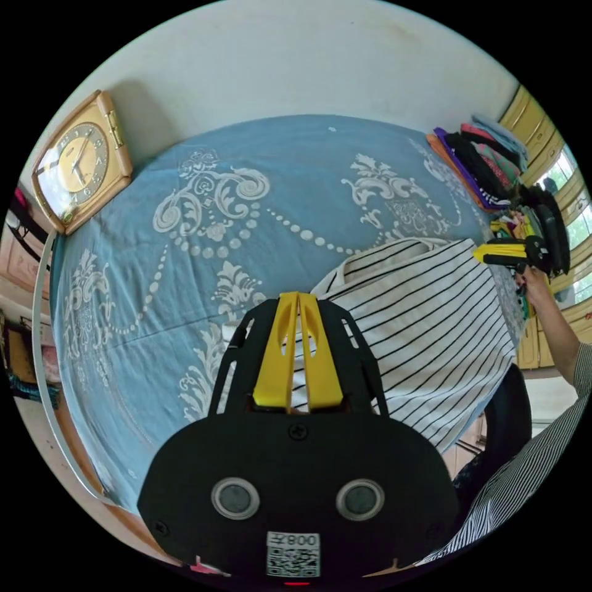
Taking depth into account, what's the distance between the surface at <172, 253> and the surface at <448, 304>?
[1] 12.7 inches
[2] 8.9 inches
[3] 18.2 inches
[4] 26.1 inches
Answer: 4
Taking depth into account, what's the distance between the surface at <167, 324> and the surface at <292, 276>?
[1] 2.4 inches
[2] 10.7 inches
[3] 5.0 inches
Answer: 2
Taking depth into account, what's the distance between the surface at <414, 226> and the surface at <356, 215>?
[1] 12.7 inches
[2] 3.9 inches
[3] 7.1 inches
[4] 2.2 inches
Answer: 3
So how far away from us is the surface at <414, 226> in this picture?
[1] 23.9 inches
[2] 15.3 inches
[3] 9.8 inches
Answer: 2
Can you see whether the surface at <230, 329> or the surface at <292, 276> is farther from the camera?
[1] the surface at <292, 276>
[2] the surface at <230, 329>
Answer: 1
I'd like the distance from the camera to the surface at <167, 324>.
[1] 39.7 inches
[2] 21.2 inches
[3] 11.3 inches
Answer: 3
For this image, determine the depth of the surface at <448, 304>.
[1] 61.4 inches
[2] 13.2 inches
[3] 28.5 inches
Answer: 2
